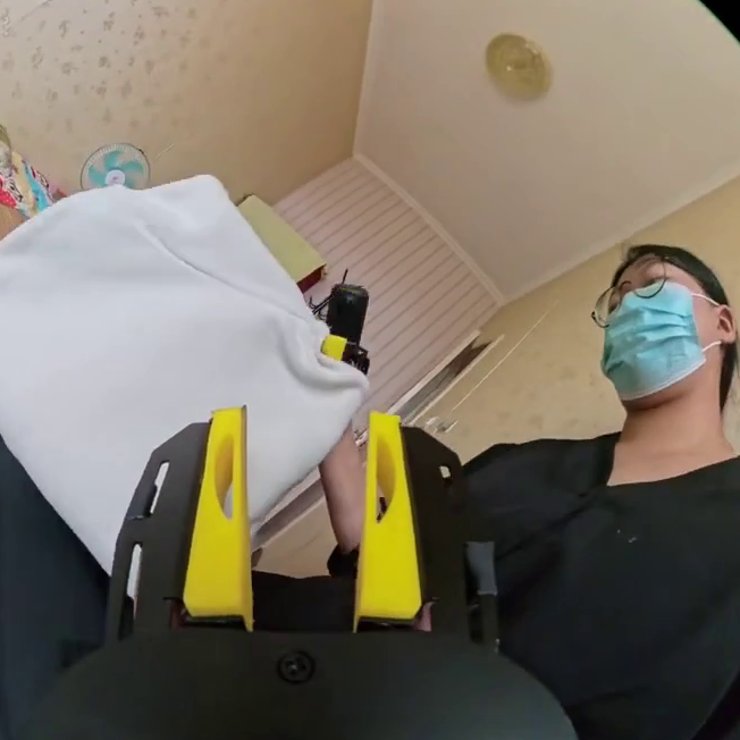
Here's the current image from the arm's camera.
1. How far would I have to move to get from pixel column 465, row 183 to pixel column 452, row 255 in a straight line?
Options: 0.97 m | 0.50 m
0.97 m
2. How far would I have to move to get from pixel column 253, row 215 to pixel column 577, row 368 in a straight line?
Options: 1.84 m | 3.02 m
3.02 m
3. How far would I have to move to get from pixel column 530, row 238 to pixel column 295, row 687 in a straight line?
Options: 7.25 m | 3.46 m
3.46 m
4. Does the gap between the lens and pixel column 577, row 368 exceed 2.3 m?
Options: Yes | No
No
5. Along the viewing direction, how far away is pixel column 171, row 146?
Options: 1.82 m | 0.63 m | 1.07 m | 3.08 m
1.82 m
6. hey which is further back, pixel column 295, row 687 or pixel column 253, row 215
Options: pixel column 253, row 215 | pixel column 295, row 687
pixel column 253, row 215
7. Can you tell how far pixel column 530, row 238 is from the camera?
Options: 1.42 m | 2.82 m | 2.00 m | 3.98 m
2.82 m
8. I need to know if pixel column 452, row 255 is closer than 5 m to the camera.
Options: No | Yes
Yes
